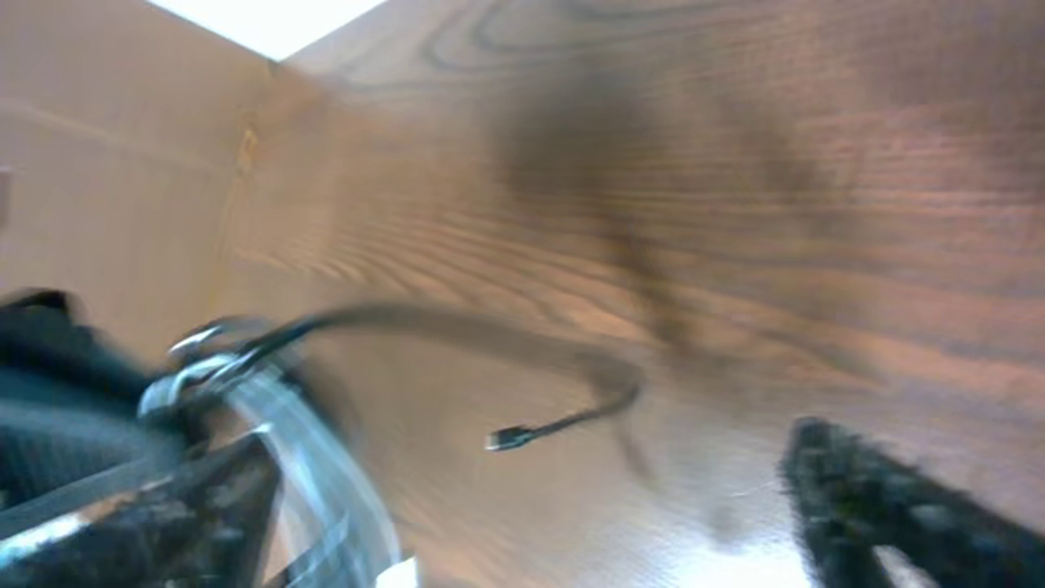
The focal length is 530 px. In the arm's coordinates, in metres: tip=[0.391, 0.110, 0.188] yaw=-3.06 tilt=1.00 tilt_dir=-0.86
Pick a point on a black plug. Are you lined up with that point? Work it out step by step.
Black plug: at (506, 440)
Spot straight below the gripper: (824, 476)
Error right in the picture ≈ -0.197 m
Error up in the picture ≈ 0.021 m
Picture right, in the arm's axes = (cos(yaw), sin(yaw)) = (cos(-3.06), sin(-3.06)) = (-0.997, -0.082)
Picture up, in the arm's axes = (-sin(yaw), cos(yaw)) = (0.082, -0.997)
Move = error right × picture right + error up × picture up = -0.197 × (-0.997, -0.082) + 0.021 × (0.082, -0.997) = (0.198, -0.005) m
Goal = tip + move = (0.391, 0.110) + (0.198, -0.005) = (0.589, 0.105) m
Distance to move = √(0.198² + (-0.005)²) = 0.198 m
Lined up (within 0.02 m)? 0.198 ≥ 0.02, so no
